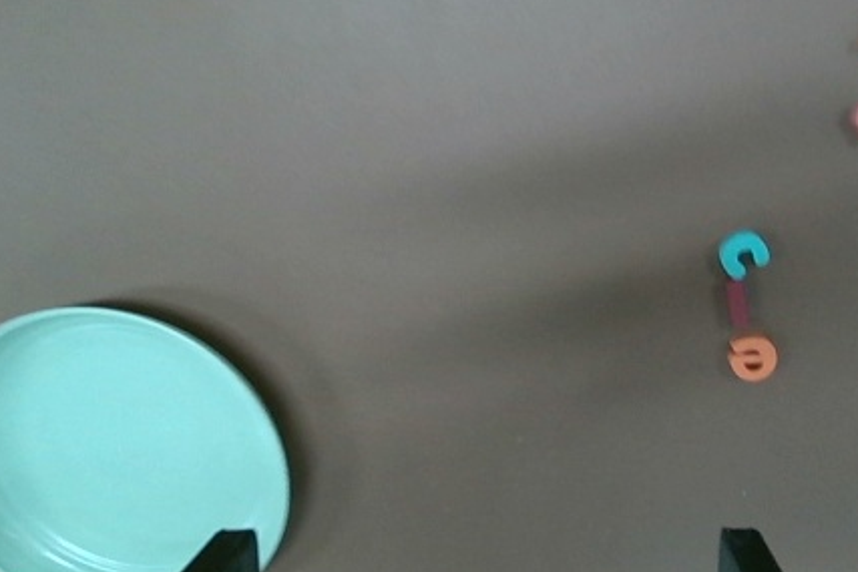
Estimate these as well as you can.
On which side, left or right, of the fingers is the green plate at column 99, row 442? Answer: left
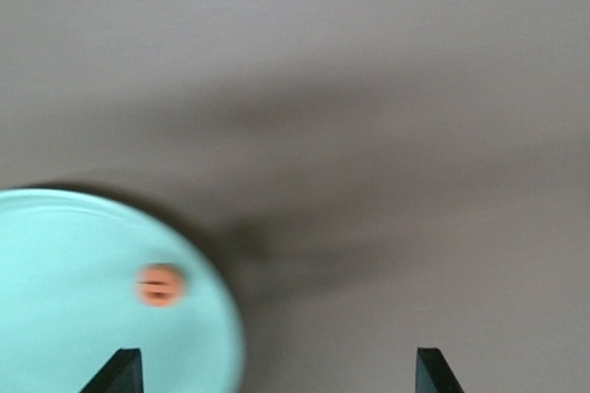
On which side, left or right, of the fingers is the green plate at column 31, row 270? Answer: left
